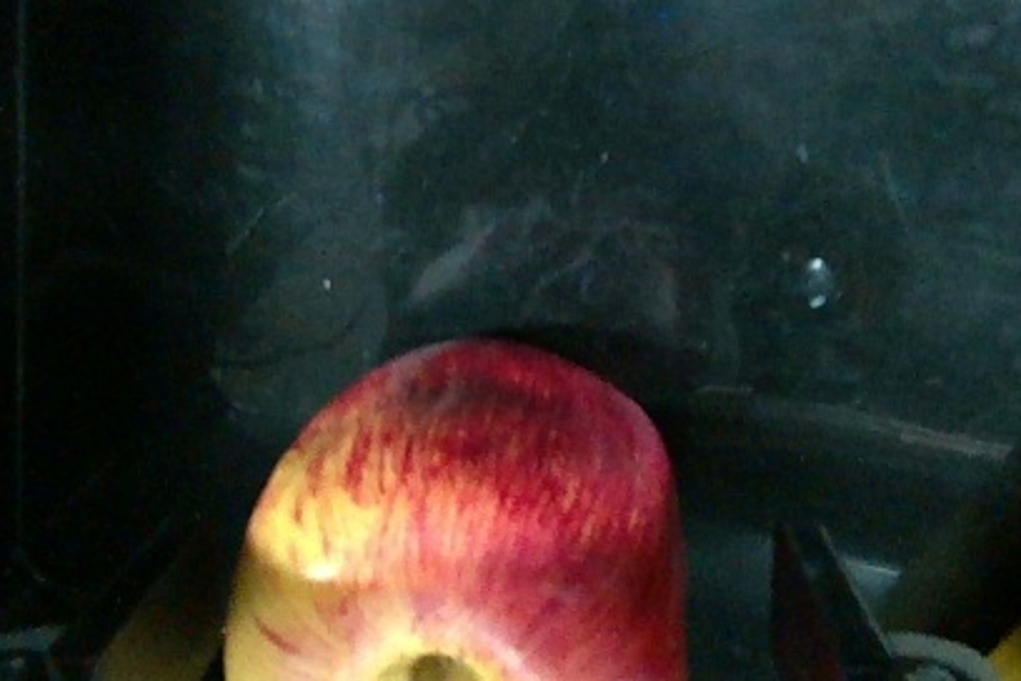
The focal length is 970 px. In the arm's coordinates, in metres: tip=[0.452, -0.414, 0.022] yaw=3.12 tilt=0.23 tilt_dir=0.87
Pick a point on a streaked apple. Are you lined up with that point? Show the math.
Streaked apple: pixel (456, 619)
Where the gripper would land: (495, 577)
Offset right in the image ≈ 0.004 m
Offset up in the image ≈ 0.021 m, after correcting for the viewing angle (in raw pixels, the point is below the landing spot)
Image right, in the arm's axes = (cos(yaw), sin(yaw)) = (cos(3.12), sin(3.12)) = (-1.000, 0.022)
Image up, in the arm's axes = (-sin(yaw), cos(yaw)) = (-0.022, -1.000)
Move = offset right × image right + offset up × image up = 0.004 × (-1.000, 0.022) + 0.021 × (-0.022, -1.000) = (-0.004, -0.021) m
Goal = tip + move = (0.452, -0.414) + (-0.004, -0.021) = (0.448, -0.435) m
Distance to move = √((-0.004)² + (-0.021)²) = 0.021 m
Lined up (within 0.02 m)? 0.021 ≥ 0.02, so no
